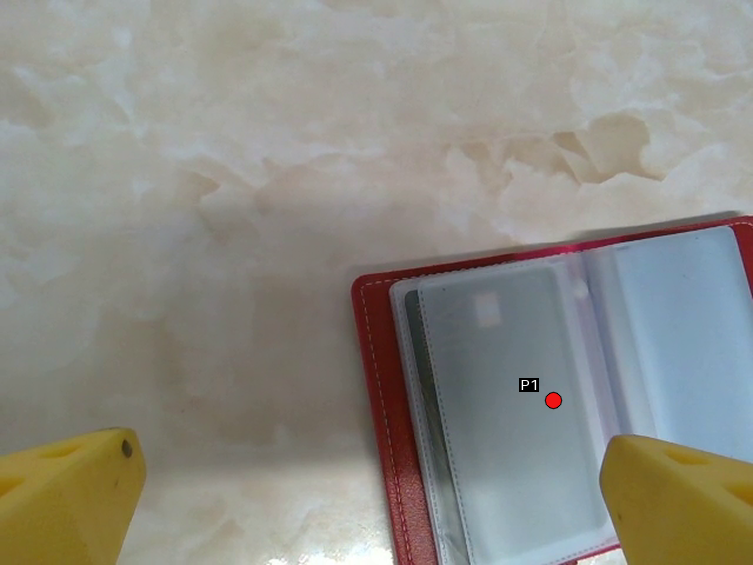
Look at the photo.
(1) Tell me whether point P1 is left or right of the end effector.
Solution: right
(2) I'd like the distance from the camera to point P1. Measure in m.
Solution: 0.152 meters
